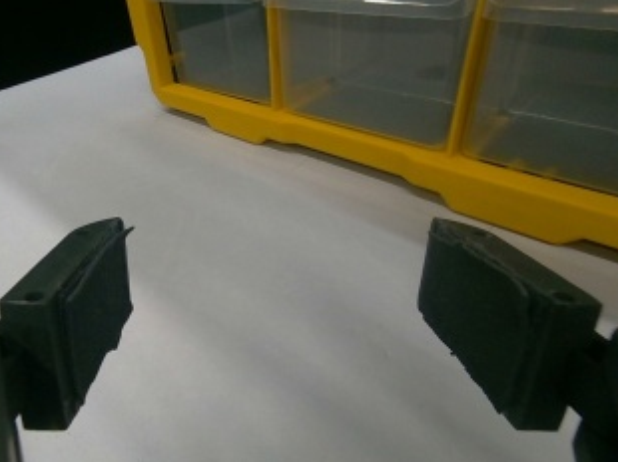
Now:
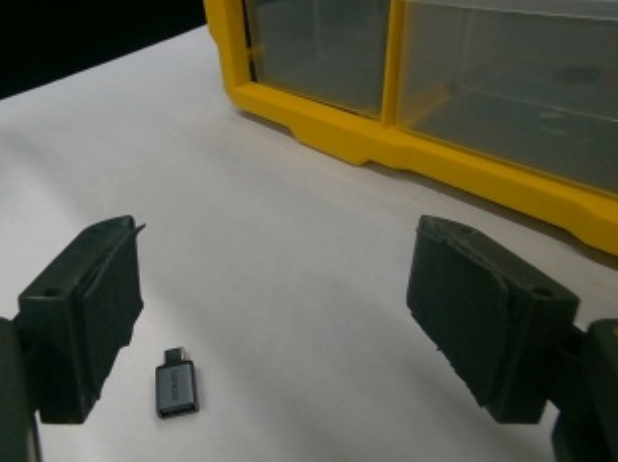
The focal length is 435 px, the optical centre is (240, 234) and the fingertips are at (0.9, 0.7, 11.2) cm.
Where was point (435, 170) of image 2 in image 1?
[313, 141]
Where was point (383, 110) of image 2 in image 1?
[272, 97]
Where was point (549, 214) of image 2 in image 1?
[389, 165]
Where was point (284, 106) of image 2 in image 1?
[200, 100]
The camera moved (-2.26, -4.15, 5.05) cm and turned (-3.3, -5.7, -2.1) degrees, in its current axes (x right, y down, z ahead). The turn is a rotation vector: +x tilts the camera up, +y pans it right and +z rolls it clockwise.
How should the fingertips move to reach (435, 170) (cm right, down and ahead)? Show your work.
In image 1: (313, 141)
Lens distortion: small
Without the rotation = (313, 141) rotated by (3.3, 5.7, 2.1) degrees = (364, 116)
Disparity in x = 364 - 435 = -71 px
Pixels from centre = 364 - 240 = 124 px
Depth = (focal length * move right - pixels from centre * move ahead) / disparity = (435 * (-2.26) - 124 * 5.05) / (-71) = (-983.1 - 626.2) / (-71) = -1609.3 / (-71) = 22.7 cm
Right of the camera = (x - centre x) * depth / focal length = (435 - 240) * 22.7 / 435 = 10.2 cm
Down from the camera = (y - centre y) * depth / focal length = (170 - 234) * 22.7 / 435 = -3.3 cm
Offset = (right, down, depth) - fingertips = (10.2, -3.3, 22.7) - (0.9, 0.7, 11.2) = (9.3, -4.0, 11.5) cm
If I closed now, would that point be between the fingertips? no
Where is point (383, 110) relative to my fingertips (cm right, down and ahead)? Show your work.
In image 1: (272, 97)
Lens distortion: small
Without the rotation = (272, 97) rotated by (3.3, 5.7, 2.1) degrees = (323, 69)
Disparity in x = 323 - 383 = -60 px
Pixels from centre = 323 - 240 = 83 px
Depth = (focal length * move right - pixels from centre * move ahead) / disparity = (435 * (-2.26) - 83 * 5.05) / (-60) = (-983.1 - 419.15) / (-60) = -1402.25 / (-60) = 23.4 cm
Right of the camera = (x - centre x) * depth / focal length = (383 - 240) * 23.4 / 435 = 7.7 cm
Down from the camera = (y - centre y) * depth / focal length = (110 - 234) * 23.4 / 435 = -6.7 cm
Offset = (right, down, depth) - fingertips = (7.7, -6.7, 23.4) - (0.9, 0.7, 11.2) = (6.8, -7.4, 12.2) cm
If I closed now, would that point be between the fingertips? no
